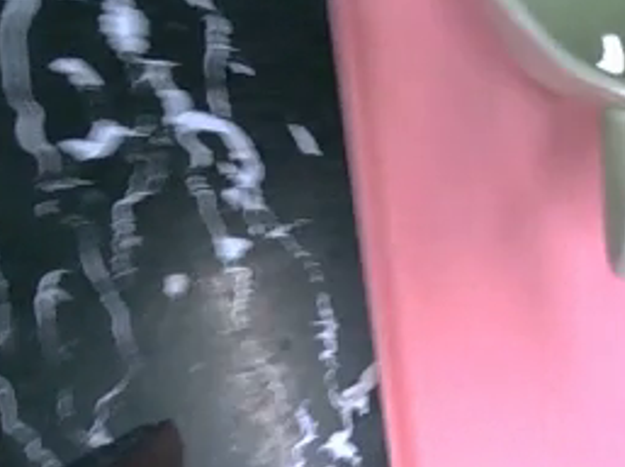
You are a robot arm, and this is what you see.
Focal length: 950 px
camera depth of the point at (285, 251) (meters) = 0.294
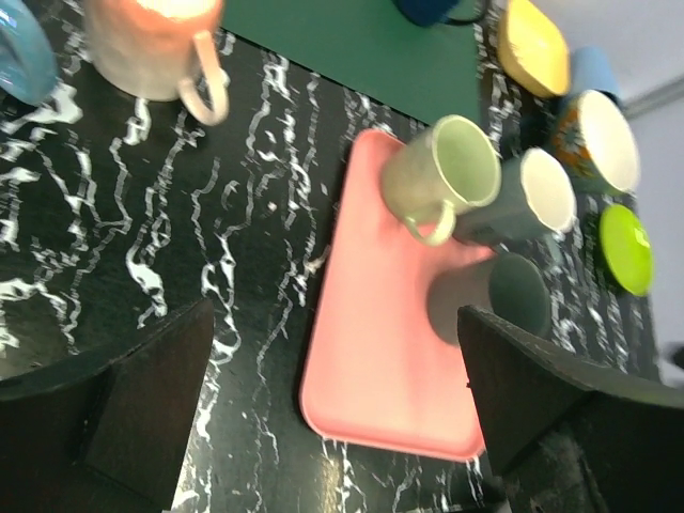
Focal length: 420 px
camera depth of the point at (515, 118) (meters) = 0.610
